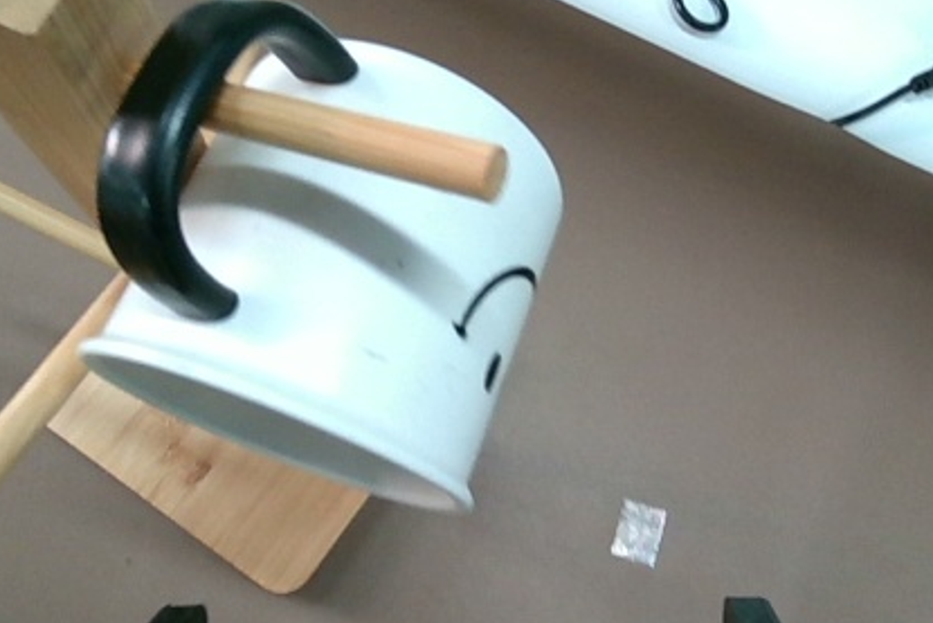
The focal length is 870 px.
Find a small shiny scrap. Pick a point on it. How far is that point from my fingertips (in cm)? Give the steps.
Where the fingertips would meet: at (471, 622), depth ≈ 16.4 cm
Small shiny scrap: at (637, 531), depth ≈ 45.4 cm
Ahead = object depth - fingertip depth = 45.4 - 16.4 = 29.0 cm
Right of the fingertips ≈ 6.8 cm
Down from the fingertips ≈ 6.2 cm
Distance = sqrt(ahead^2 + right^2 + down^2) = sqrt(29.0^2 + 6.8^2 + 6.2^2) = 30.4 cm
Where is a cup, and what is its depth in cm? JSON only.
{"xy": [365, 309], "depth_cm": 17.1}
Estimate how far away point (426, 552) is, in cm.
43.4
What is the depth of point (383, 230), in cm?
17.5
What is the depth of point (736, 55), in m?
0.575
